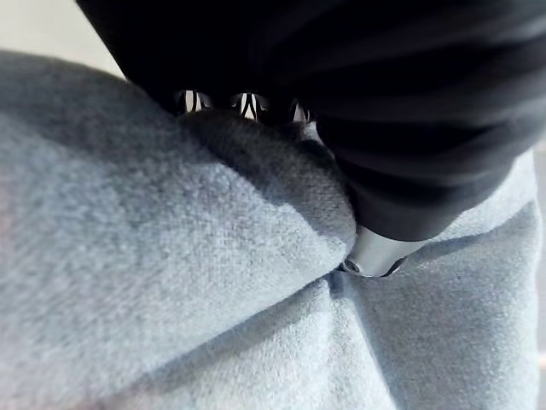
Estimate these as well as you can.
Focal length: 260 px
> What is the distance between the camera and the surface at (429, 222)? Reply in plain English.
The z-distance from the camera to the surface at (429, 222) is 7.3 cm.
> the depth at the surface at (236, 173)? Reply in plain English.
Seen from the camera, the surface at (236, 173) lies at a depth of 7.2 cm.
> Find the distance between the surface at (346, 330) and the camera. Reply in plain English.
From the lens, the surface at (346, 330) is about 9.4 cm away.
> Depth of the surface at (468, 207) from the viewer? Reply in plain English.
The distance from the camera to the surface at (468, 207) is 7.0 cm.
